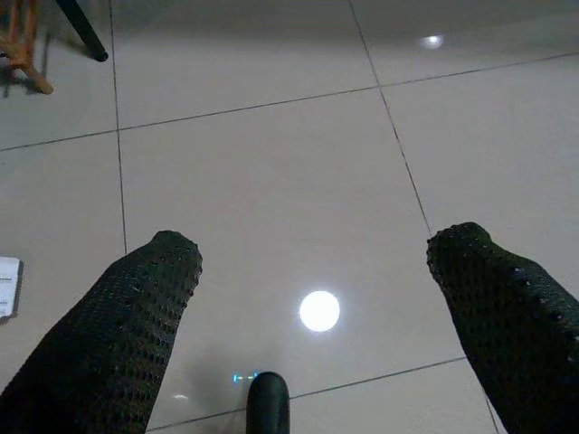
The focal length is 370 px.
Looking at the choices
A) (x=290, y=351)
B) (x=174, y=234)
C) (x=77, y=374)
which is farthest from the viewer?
(x=290, y=351)

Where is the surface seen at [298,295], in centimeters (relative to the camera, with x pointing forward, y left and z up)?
(64.7, -1.4, -14.7)

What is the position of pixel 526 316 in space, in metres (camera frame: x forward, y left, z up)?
(0.065, -0.042, -0.019)

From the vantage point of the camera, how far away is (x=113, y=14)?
2.818ft

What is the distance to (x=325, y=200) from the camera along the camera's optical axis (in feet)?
2.34

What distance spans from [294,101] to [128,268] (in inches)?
30.05

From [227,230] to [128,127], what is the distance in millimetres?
318

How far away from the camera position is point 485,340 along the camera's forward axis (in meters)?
0.08

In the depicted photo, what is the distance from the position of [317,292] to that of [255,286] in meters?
0.11

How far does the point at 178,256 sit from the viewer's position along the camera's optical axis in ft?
0.28

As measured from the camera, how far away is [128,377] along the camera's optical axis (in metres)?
0.06

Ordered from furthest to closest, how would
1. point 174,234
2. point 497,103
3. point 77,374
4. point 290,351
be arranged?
1. point 497,103
2. point 290,351
3. point 174,234
4. point 77,374

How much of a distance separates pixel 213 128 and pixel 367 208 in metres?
0.36

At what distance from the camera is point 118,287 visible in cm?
6.9

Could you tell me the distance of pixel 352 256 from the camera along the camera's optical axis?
2.209 feet

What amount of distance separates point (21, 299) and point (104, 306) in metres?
0.74

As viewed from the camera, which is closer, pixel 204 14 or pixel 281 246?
pixel 281 246

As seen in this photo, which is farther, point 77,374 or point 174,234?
point 174,234

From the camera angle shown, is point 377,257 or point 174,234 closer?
point 174,234

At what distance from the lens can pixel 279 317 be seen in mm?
633

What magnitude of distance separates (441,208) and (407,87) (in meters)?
0.29

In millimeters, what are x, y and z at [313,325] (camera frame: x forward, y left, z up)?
(629, -39, -197)

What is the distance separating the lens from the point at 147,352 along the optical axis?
7.1 centimetres
